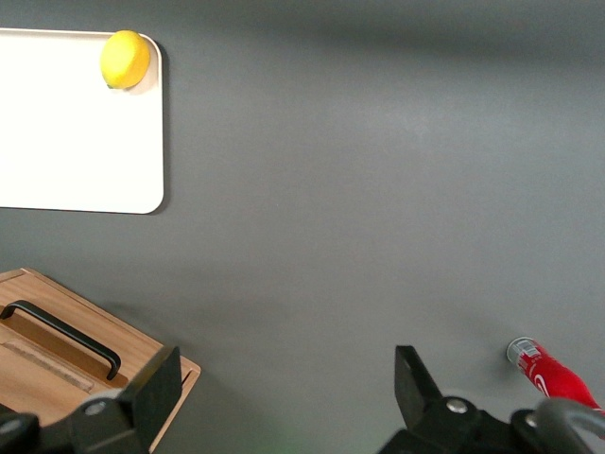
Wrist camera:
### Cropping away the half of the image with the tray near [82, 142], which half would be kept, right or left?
right

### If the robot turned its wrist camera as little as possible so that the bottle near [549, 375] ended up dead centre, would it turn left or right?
right

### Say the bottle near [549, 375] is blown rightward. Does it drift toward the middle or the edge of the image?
the edge

